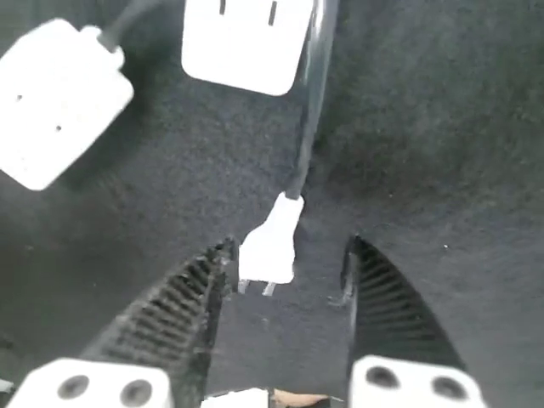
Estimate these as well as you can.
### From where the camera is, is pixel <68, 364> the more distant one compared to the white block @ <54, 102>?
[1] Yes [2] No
[2]

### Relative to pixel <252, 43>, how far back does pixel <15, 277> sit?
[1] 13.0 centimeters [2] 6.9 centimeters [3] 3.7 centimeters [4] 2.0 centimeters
[2]

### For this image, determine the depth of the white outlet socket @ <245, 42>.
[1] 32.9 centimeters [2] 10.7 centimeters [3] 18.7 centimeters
[2]

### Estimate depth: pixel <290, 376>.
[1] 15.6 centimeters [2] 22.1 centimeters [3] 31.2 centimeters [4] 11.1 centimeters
[2]

